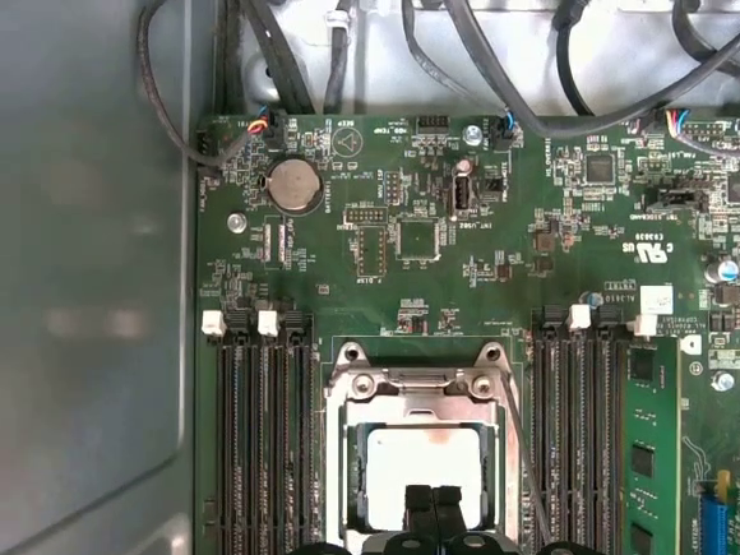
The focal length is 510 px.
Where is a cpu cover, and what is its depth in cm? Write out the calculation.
Location: (421, 399)
Edge pixels: (325, 447), (521, 447)
Apparent span = 521 - 325 = 196 px
Actual span ~ 7.7 cm
Distance = focal length * actual span / apparent span = 510 * 7.7 / 196 = 20.0 cm
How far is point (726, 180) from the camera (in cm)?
20.4
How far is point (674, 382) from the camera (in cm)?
16.9
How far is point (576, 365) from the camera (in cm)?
19.9
